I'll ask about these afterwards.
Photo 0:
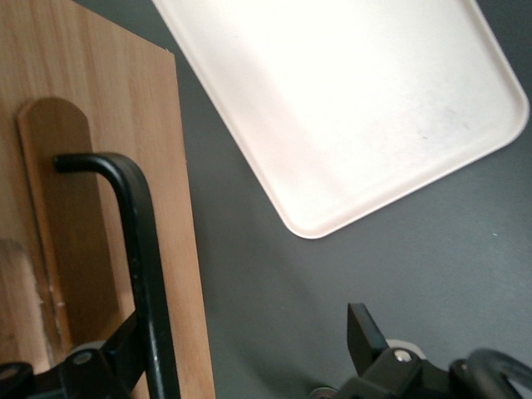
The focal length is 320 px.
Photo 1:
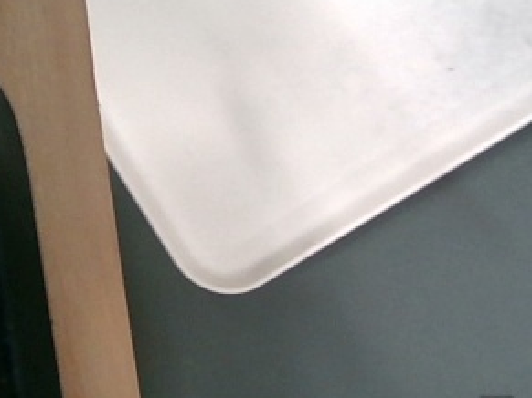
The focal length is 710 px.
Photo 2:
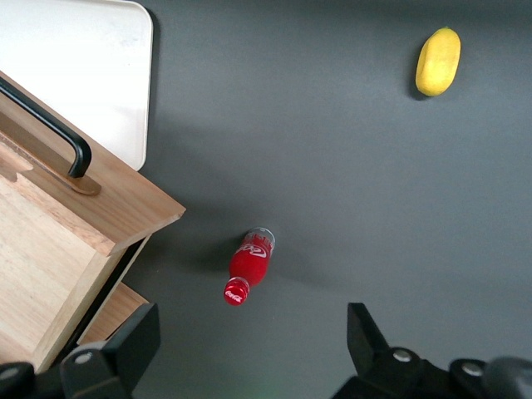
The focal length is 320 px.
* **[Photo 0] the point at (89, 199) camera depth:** 13.8 centimetres.
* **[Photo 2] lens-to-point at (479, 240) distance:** 51.9 centimetres.
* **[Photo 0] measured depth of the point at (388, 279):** 37.6 centimetres.
